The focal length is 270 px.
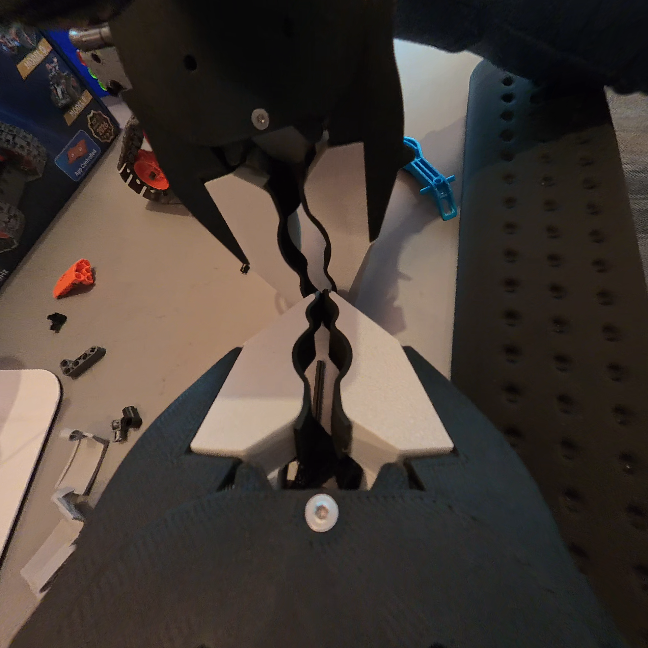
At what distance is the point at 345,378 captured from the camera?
3.25 inches

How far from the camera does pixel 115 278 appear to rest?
9.96 inches

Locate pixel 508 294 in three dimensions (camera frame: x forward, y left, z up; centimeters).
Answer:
(16.4, -11.1, 1.8)

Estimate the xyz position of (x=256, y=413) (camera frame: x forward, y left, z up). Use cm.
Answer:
(7.2, 1.8, -2.4)

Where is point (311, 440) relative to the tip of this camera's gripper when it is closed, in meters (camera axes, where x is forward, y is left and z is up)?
(0.018, 0.008, -0.089)

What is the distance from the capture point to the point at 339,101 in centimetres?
8.9

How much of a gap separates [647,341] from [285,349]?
0.189 m

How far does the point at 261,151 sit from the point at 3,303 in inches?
12.90

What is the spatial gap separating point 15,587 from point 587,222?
1.391 feet

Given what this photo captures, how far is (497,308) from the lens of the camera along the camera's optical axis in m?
0.162

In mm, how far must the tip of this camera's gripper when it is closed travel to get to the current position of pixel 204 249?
155

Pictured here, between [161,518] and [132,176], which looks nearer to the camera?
[161,518]

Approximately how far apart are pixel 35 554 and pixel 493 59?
1.444 ft

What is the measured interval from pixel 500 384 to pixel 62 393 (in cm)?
31.2

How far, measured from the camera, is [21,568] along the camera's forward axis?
6.78 inches

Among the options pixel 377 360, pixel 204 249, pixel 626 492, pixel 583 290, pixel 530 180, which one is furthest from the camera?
pixel 204 249

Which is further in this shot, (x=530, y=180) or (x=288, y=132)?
(x=530, y=180)

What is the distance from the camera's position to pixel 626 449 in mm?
127

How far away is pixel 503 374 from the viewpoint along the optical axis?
14.8cm

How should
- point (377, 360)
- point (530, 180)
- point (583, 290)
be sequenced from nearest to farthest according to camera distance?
point (377, 360)
point (583, 290)
point (530, 180)

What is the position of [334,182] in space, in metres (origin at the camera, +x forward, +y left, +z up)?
(0.107, -0.004, 0.056)

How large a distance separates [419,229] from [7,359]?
1.215 ft

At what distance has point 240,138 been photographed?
9.4 centimetres

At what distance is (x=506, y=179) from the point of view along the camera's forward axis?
0.636ft

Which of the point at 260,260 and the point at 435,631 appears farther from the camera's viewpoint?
the point at 260,260

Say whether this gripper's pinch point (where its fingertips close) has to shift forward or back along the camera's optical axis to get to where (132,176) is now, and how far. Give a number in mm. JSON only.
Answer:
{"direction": "forward", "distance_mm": 113}

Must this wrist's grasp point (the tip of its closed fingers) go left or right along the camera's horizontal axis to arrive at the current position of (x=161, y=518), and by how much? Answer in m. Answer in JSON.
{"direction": "left", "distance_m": 0.031}
